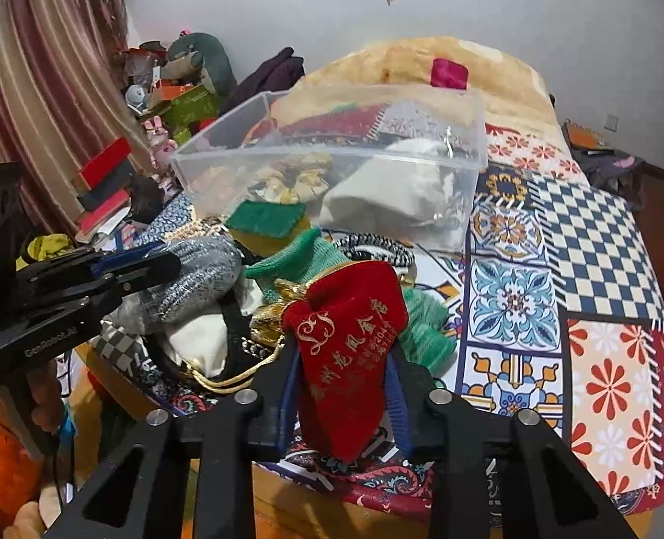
The depth of the point at 211,181 is 23.5 centimeters.
The depth of the point at 171,348 is 16.0 centimeters.
The depth of the point at 209,148 is 26.1 centimeters.
The depth of the point at 284,187 is 21.2 centimeters.
The depth of the point at 140,411 is 15.1 centimeters.
The depth of the point at 418,344 is 12.8 centimeters.
The scene depth at the point at 166,259 is 15.2 centimeters.
